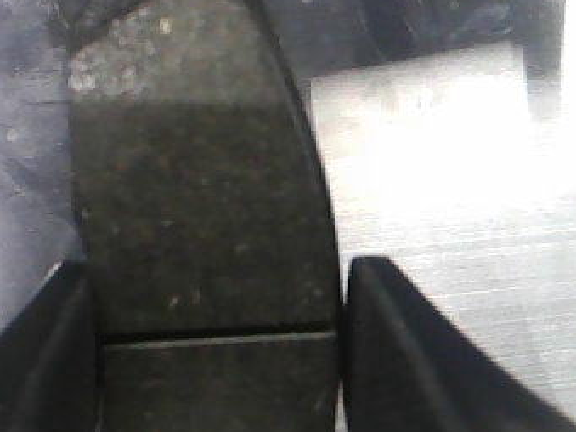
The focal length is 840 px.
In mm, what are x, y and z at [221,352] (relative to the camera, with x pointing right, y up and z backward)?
(-9, -19, -121)

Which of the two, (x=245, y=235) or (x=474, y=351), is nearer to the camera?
(x=474, y=351)

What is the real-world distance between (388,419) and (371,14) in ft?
0.769

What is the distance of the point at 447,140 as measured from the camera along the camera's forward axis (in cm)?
30.8

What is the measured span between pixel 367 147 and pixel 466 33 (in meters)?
0.060

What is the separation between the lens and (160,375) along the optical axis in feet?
0.396

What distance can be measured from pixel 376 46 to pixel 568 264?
101 mm

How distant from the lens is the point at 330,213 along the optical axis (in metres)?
0.117

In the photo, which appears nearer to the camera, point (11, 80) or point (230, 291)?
point (230, 291)

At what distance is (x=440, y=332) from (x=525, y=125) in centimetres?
22.8

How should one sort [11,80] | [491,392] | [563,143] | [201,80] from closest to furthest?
[491,392], [201,80], [11,80], [563,143]

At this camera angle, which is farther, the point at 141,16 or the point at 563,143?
the point at 563,143

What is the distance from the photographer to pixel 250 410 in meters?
0.123

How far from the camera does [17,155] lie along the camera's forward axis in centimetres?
28.5

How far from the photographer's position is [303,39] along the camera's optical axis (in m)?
0.308

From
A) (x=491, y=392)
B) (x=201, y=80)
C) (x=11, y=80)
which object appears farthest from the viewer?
(x=11, y=80)

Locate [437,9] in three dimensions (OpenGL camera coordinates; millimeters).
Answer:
(57, 78, -316)

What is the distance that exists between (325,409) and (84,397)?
0.036m

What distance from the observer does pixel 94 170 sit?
11.3 cm

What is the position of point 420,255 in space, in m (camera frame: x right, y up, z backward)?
(0.046, -0.013, -0.300)

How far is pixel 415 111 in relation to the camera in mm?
308

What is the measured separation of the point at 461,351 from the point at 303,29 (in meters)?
0.229

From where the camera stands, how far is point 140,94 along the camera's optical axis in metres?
0.110
